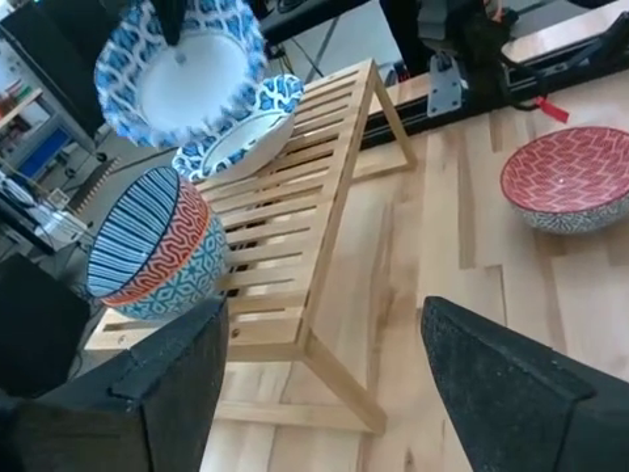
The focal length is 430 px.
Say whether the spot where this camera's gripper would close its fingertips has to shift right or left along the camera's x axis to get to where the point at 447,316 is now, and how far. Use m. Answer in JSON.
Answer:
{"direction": "right", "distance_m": 0.025}

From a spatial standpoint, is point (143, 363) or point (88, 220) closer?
point (143, 363)

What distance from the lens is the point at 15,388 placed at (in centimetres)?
209.5

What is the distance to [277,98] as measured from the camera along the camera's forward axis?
46.6 centimetres

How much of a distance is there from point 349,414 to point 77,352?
7.823 ft

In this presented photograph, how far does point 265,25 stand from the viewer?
0.991 meters

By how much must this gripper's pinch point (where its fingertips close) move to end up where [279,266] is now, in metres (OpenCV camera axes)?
(-0.031, 0.004, 0.228)

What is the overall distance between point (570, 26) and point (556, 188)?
0.345 meters

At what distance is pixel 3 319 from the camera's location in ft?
6.548

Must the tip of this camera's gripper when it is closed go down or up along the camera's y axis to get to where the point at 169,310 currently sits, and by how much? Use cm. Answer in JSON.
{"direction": "down", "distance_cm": 3.6}

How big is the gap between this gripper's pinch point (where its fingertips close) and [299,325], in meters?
0.185

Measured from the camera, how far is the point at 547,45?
0.641 meters

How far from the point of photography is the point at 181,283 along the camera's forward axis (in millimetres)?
307

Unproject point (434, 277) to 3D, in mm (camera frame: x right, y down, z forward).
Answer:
(129, 45, 469)

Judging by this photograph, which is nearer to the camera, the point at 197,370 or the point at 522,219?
the point at 197,370

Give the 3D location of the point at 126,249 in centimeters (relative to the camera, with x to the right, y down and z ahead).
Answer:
(-16.2, 1.2, 35.5)

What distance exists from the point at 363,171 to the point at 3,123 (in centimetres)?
430.3

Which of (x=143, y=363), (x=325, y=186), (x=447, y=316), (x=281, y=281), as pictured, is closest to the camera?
(x=143, y=363)

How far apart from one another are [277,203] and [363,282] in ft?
0.529

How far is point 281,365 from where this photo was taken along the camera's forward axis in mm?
487

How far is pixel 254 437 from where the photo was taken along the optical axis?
0.437m

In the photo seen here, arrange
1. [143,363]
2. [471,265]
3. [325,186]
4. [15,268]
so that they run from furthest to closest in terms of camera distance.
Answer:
[15,268], [471,265], [325,186], [143,363]

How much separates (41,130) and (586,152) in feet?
15.718

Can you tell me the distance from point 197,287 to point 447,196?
35.3 cm

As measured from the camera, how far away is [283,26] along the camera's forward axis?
973mm

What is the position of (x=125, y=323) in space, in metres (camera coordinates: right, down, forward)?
(-0.181, 0.083, 0.392)

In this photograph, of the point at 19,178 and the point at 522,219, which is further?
the point at 19,178
